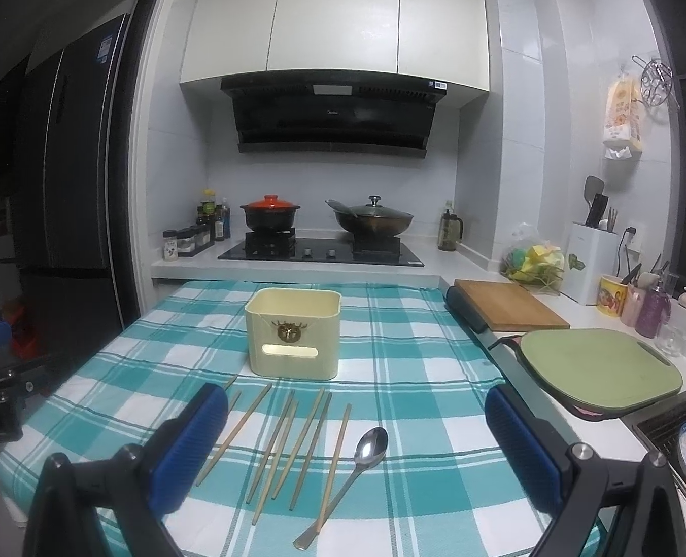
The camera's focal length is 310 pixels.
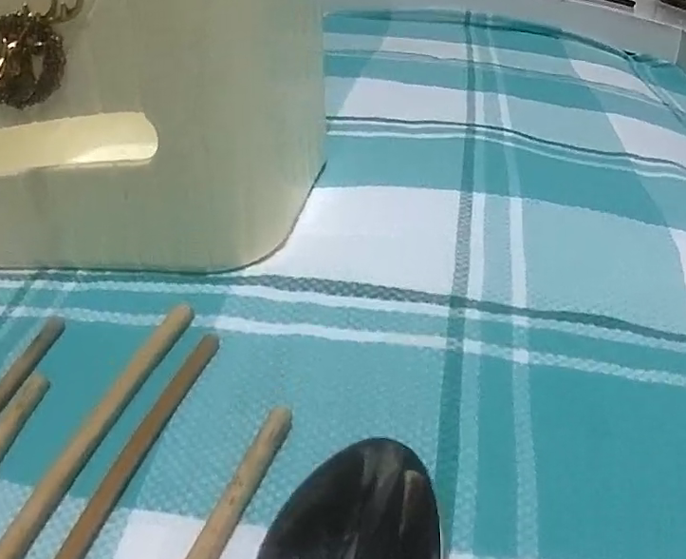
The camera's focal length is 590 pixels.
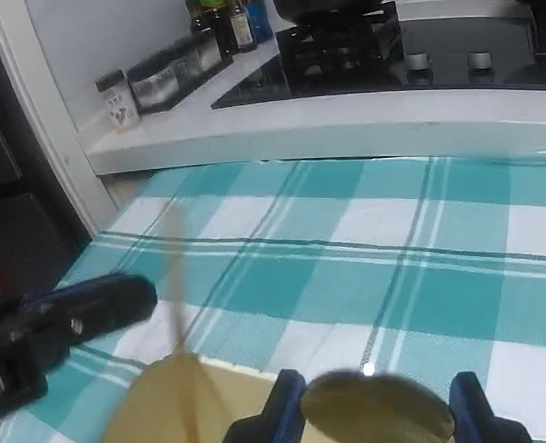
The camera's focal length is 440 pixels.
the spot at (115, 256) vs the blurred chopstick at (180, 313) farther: spot at (115, 256)
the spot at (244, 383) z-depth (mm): 190
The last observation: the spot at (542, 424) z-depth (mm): 220
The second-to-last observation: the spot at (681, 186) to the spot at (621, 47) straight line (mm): 368
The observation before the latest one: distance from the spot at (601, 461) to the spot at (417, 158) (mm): 190
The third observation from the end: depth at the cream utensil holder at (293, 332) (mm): 499
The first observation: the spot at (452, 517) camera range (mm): 259
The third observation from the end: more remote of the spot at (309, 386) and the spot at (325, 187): spot at (325, 187)
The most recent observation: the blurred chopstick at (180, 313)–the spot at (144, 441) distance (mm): 232
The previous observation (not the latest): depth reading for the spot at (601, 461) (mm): 146
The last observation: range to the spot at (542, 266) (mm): 321
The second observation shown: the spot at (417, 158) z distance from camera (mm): 297
